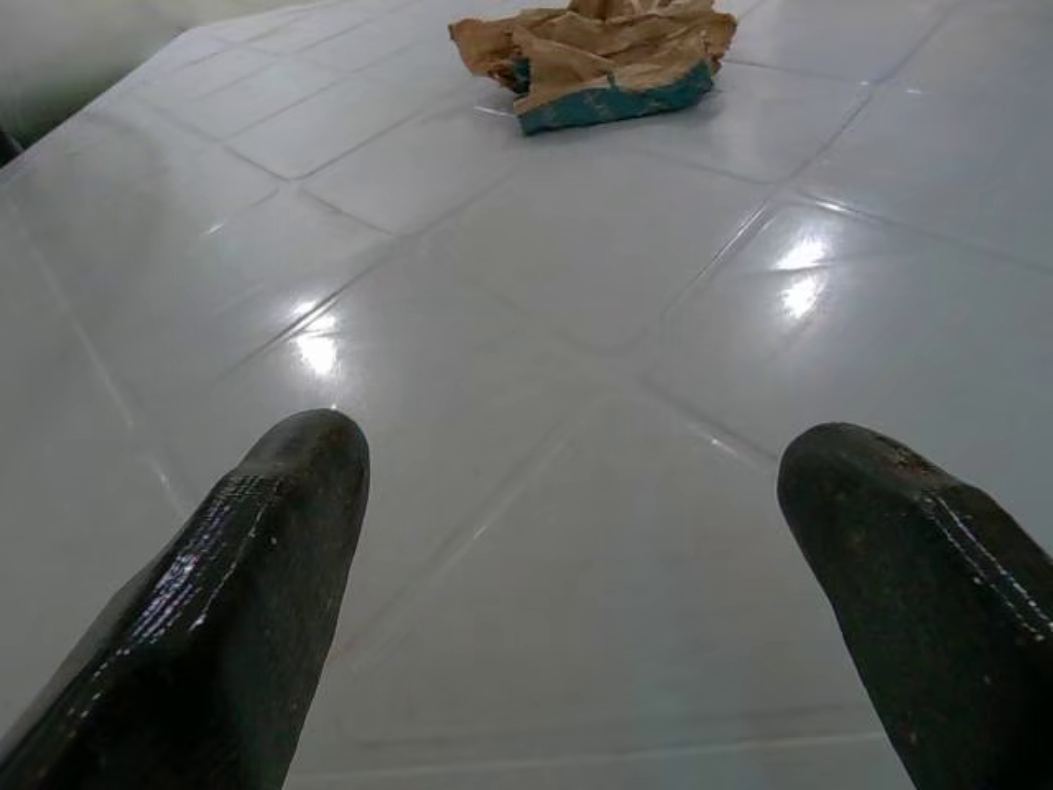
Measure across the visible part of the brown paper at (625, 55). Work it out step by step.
Real size ≈ 12.7 cm
Edges: (489, 77), (733, 39)
Size in the image = √((733 − 489)² + (77 − 39)²) = 247 px
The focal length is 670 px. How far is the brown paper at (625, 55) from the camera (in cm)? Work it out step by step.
Depth = focal length × real size / size in the image = 670 × 12.7 / 247 = 34.4 cm
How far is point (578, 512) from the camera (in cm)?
15.0
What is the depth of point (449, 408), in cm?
18.4
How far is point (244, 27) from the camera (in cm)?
66.6
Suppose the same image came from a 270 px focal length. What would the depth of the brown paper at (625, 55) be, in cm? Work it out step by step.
Depth = focal length × real size / size in the image = 270 × 12.7 / 247 = 13.9 cm
